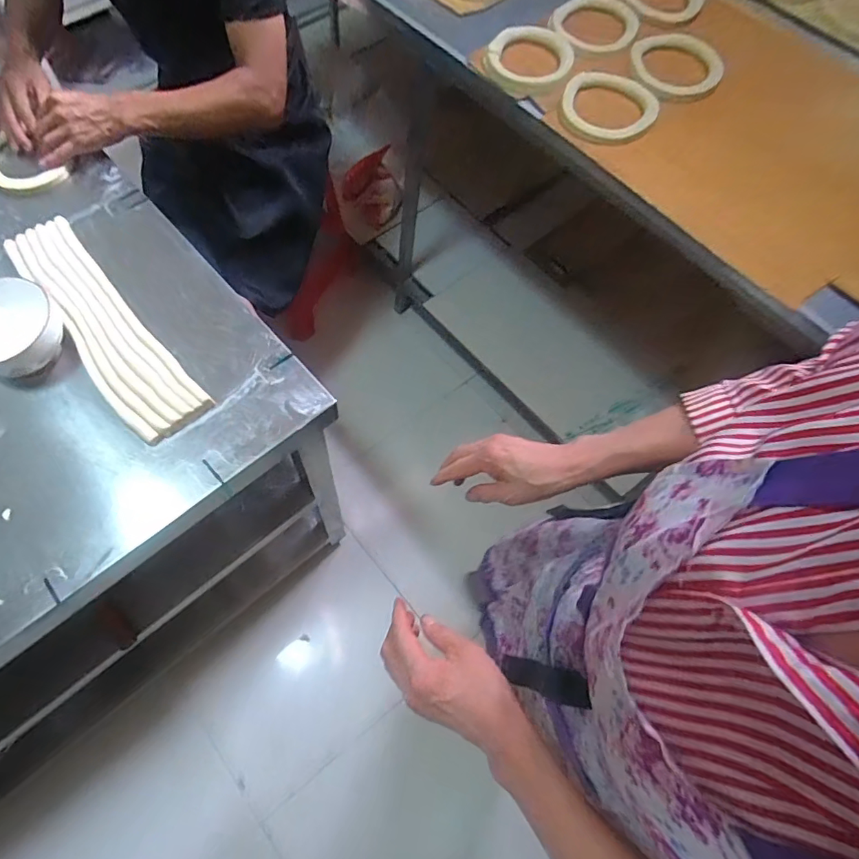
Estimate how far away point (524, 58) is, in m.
0.848
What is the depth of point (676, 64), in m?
0.847
